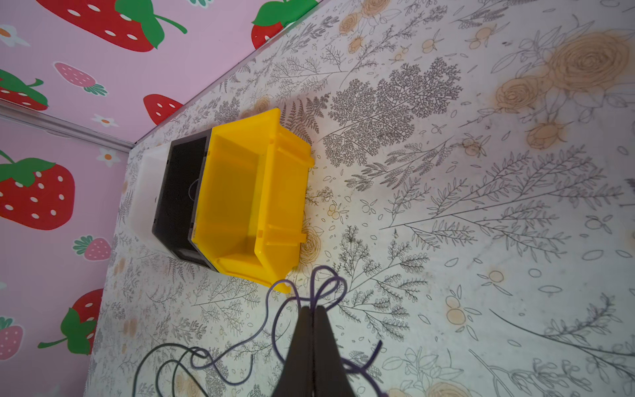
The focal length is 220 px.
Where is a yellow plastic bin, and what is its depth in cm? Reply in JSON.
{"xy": [248, 235], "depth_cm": 33.2}
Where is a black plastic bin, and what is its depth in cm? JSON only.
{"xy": [173, 225], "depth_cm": 36.1}
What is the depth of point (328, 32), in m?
0.323
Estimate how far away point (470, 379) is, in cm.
16.7
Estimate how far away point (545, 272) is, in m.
0.156
